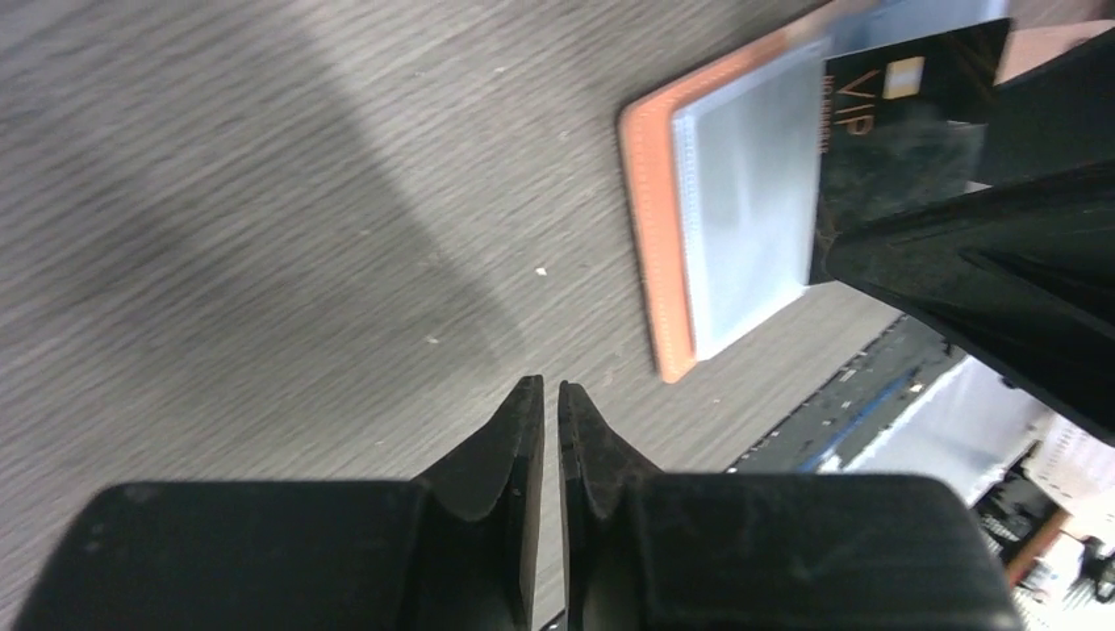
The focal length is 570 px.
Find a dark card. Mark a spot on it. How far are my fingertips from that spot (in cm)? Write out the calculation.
Where the fingertips would meet: pixel (545, 387), depth ≈ 14.9 cm
Dark card: pixel (907, 105), depth ≈ 17.2 cm
Forward = object depth - fingertip depth = 17.2 - 14.9 = 2.3 cm
Right of the fingertips ≈ 11.0 cm
Down from the fingertips ≈ -8.3 cm
Distance = √(forward² + right² + down²) = √(2.3² + 11.0² + (-8.3)²) = 14.0 cm
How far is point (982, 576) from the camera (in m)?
0.030
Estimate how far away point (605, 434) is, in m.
0.100
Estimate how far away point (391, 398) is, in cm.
14.9
